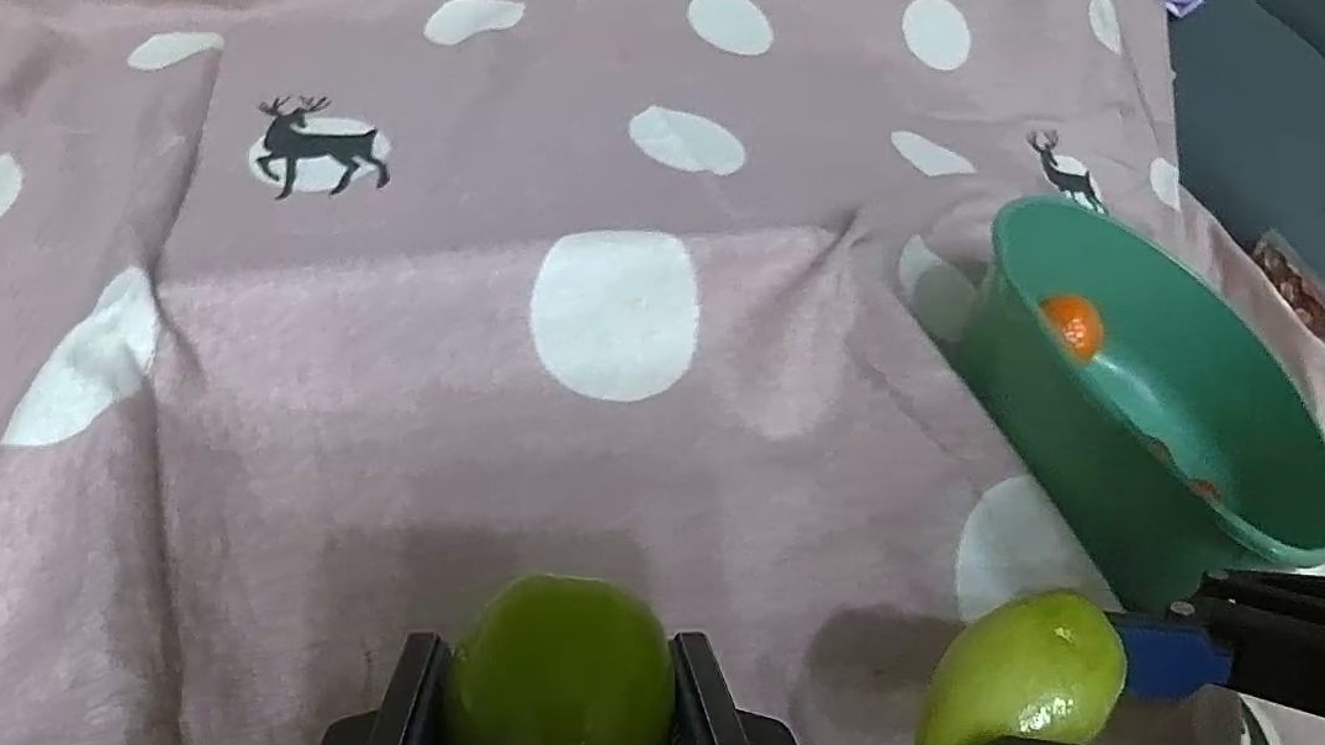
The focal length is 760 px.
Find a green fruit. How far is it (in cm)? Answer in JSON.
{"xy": [561, 681], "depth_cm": 9.6}
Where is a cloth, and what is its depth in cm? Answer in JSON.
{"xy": [307, 214], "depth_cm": 29.7}
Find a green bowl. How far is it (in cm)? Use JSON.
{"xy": [1184, 397], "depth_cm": 30.3}
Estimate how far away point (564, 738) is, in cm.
9.3
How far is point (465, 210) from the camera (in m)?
0.31
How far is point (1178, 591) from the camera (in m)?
0.20
